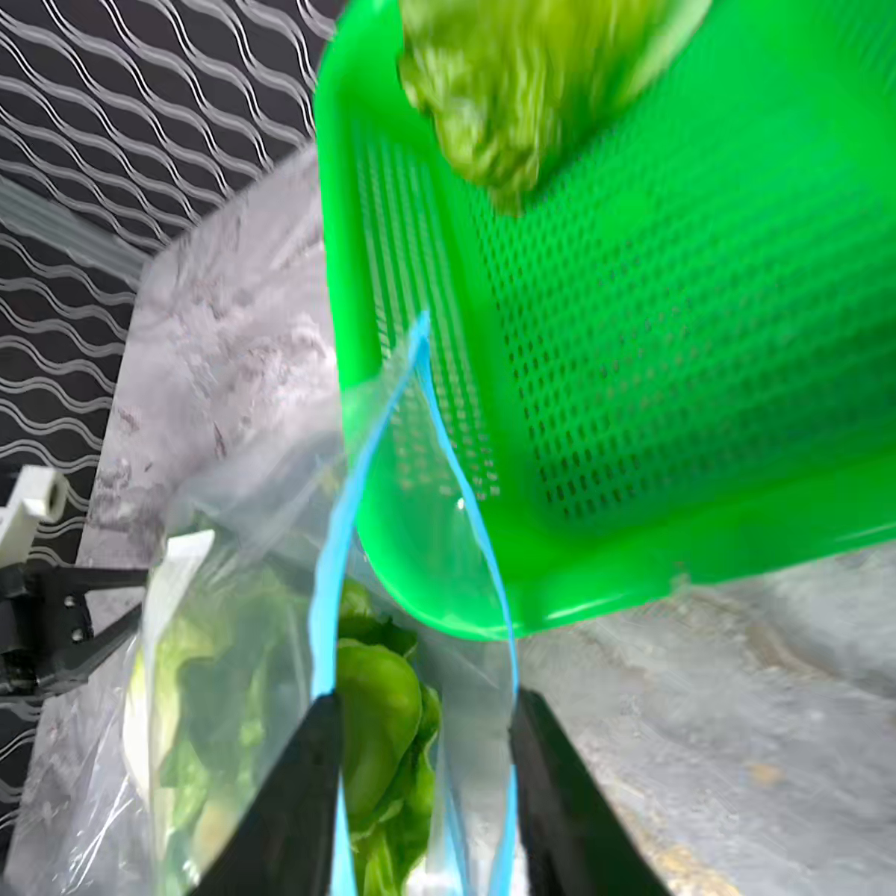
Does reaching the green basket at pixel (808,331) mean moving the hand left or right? right
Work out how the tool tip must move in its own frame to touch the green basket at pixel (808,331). right 15.4 centimeters, then up 3.3 centimeters, then forward 14.3 centimeters
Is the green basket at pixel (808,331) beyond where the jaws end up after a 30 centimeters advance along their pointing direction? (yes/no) no
